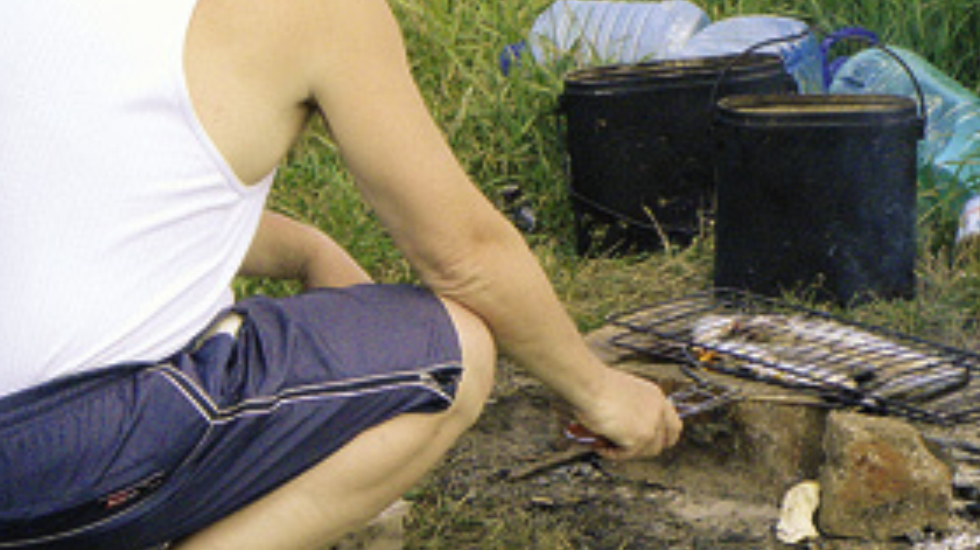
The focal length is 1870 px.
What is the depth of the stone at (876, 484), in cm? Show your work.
Endpoints: (816, 479), (952, 479)
True span: about 24.6 cm
Span in the image = 952 - 816 = 136 px
Depth = focal length * true span / span in the image = 1870 * 24.6 / 136 = 338.2 cm
